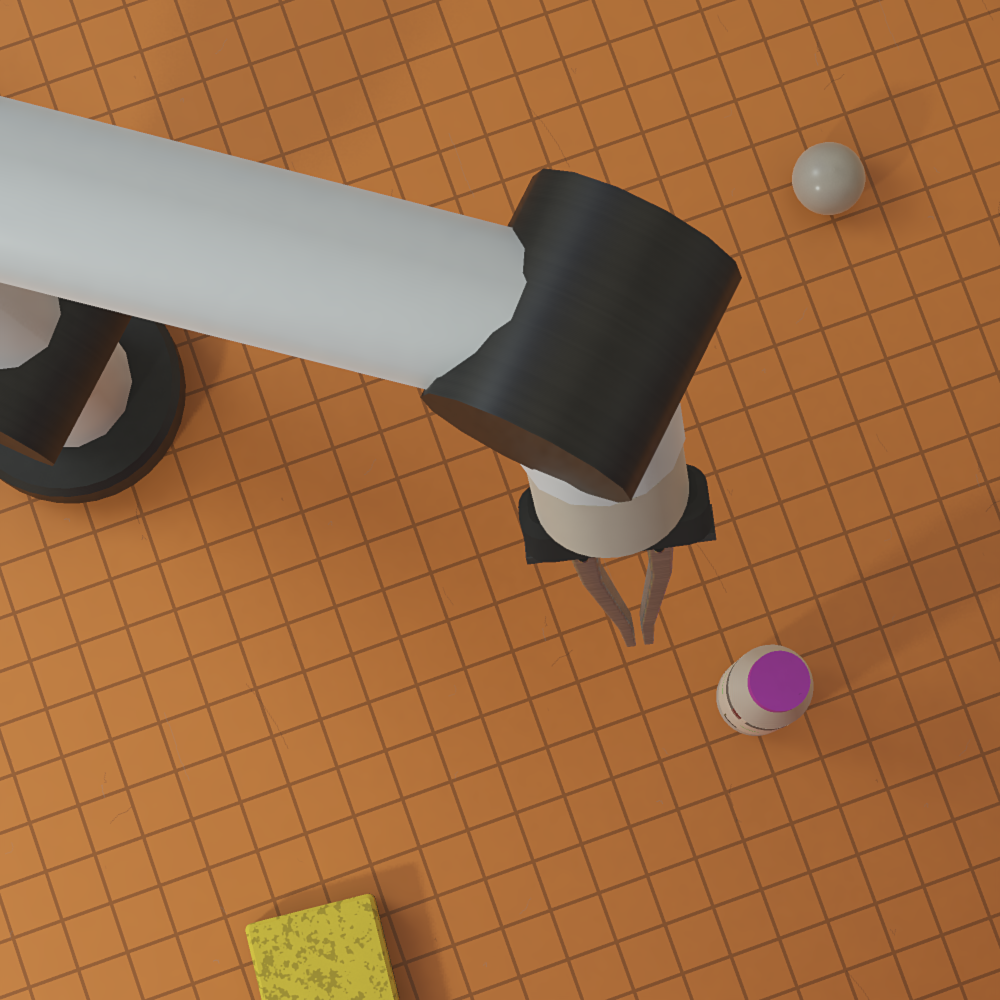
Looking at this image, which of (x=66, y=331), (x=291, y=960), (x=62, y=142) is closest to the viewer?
(x=62, y=142)

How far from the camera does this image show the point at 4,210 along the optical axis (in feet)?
3.432

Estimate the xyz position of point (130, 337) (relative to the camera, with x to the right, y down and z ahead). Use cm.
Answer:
(-19.8, -8.7, 146.3)

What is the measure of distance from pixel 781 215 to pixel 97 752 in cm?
47.6

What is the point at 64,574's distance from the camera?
1481mm

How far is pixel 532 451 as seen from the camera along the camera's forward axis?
3.576 ft

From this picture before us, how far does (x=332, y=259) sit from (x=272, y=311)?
0.103ft

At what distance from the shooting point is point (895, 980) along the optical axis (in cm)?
145.4

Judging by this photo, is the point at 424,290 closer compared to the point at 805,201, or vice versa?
the point at 424,290

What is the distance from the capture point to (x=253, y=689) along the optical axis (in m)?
1.473

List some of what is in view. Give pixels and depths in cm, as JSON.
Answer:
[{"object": "bottle", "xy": [765, 690], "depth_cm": 134.7}]

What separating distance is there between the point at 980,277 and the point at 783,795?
12.05 inches

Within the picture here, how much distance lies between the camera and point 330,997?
56.06 inches

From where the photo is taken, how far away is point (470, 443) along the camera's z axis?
149.1 cm

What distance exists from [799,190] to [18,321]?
18.17 inches

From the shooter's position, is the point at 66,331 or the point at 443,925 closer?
the point at 66,331

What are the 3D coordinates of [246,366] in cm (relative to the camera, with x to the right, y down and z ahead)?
(-13.9, -7.3, 149.7)

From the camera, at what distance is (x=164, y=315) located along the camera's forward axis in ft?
3.519
